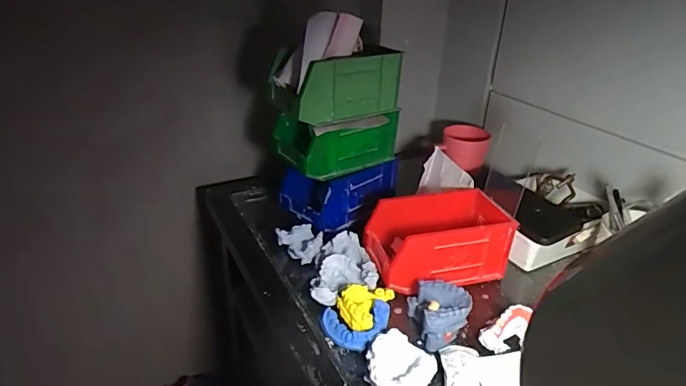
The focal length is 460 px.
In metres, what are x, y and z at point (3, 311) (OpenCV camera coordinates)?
(-0.583, 0.204, 0.794)

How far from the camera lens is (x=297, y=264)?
61.6cm

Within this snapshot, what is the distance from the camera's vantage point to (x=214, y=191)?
0.811 meters

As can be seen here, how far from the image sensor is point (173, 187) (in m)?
0.833

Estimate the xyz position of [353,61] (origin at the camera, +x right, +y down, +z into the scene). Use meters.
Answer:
(0.014, -0.168, 0.593)

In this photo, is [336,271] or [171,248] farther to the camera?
[171,248]

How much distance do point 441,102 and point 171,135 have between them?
531mm

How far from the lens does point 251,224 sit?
0.706 metres

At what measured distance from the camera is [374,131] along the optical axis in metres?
0.679

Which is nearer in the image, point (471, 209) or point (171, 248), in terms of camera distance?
point (471, 209)

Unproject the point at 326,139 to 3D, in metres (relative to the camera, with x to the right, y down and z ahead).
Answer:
(-0.023, -0.072, 0.620)

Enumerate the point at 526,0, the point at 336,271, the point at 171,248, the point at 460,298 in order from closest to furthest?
the point at 460,298 → the point at 336,271 → the point at 526,0 → the point at 171,248

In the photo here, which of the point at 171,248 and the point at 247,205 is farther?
the point at 171,248

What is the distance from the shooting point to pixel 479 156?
0.791m

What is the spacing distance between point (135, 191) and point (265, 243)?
303mm

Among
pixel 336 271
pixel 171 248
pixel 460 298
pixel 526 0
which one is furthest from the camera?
pixel 171 248

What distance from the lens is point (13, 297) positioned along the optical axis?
78.9 cm

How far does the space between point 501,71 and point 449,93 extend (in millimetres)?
126

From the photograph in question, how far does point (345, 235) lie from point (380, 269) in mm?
73

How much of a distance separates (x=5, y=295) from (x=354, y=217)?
0.610 metres

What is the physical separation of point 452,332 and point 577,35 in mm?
560

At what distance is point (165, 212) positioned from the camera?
0.844 metres

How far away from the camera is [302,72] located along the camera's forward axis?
22.25 inches
